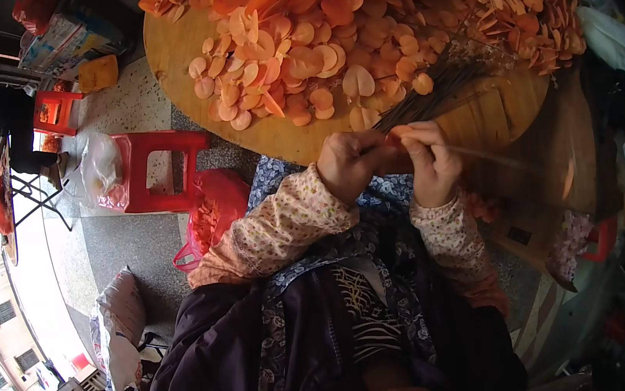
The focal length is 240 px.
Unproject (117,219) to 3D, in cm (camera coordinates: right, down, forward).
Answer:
(-126.5, 15.0, 115.8)

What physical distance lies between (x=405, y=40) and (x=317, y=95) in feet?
0.507

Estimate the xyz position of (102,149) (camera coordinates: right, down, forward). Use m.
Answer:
(-0.711, -0.160, 0.563)

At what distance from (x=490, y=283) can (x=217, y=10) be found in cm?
59.3

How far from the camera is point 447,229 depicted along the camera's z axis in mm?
250

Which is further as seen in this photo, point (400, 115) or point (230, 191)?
point (230, 191)

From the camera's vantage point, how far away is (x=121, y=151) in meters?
0.616

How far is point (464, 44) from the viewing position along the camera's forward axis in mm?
263

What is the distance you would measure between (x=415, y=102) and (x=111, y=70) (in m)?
1.834

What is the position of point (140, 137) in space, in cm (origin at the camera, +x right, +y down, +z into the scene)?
(-58.3, -19.9, 63.9)

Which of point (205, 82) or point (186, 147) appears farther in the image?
point (186, 147)

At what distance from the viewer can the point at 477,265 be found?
0.258m

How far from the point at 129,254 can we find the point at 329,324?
63.76 inches

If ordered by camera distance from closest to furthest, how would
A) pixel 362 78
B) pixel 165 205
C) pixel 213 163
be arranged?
pixel 362 78, pixel 165 205, pixel 213 163

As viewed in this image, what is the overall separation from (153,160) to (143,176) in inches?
21.72

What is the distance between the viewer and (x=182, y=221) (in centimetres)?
113.4

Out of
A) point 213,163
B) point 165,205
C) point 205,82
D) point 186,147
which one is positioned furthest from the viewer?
point 213,163

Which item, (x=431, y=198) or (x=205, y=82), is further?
(x=205, y=82)

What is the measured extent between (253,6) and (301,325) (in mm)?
343

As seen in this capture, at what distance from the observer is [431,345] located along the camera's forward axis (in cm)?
16.5

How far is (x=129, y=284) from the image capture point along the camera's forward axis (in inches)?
45.27

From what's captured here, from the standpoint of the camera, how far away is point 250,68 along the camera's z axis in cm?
28.8

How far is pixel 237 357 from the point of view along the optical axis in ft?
0.480
